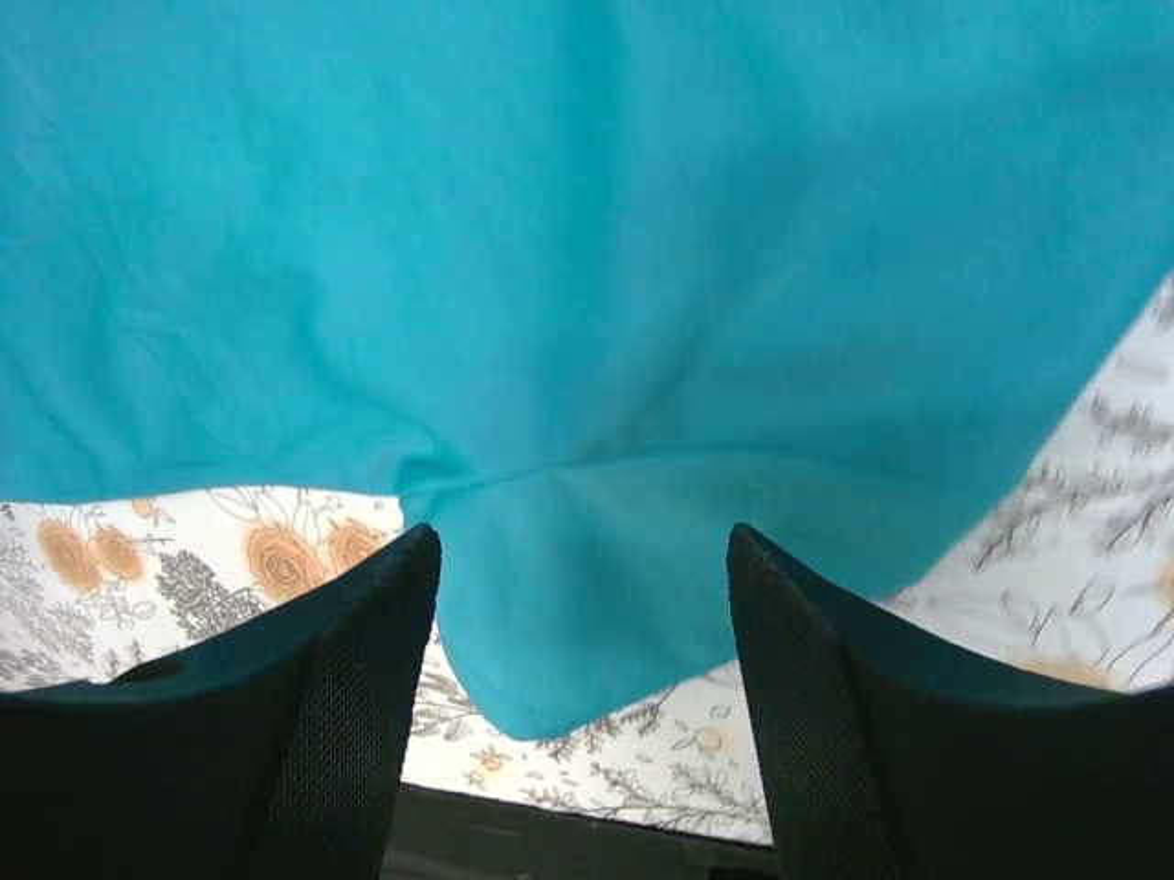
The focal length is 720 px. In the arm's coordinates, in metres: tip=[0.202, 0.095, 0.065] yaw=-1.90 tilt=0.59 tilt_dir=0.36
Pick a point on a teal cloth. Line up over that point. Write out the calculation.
Teal cloth: pixel (609, 283)
Spot straight below the gripper: (657, 449)
Error right in the picture ≈ -0.014 m
Error up in the picture ≈ 0.042 m
Picture right, in the arm's axes = (cos(yaw), sin(yaw)) = (cos(-1.90), sin(-1.90)) = (-0.323, -0.946)
Picture up, in the arm's axes = (-sin(yaw), cos(yaw)) = (0.946, -0.323)
Move = error right × picture right + error up × picture up = -0.014 × (-0.323, -0.946) + 0.042 × (0.946, -0.323) = (0.044, 0.000) m
New position = tip + move = (0.202, 0.095) + (0.044, 0.000) = (0.246, 0.095) m
Distance to move = √(0.044² + 0.000²) = 0.044 m
Already lined up (within 0.02 m)? 0.044 ≥ 0.02, so no
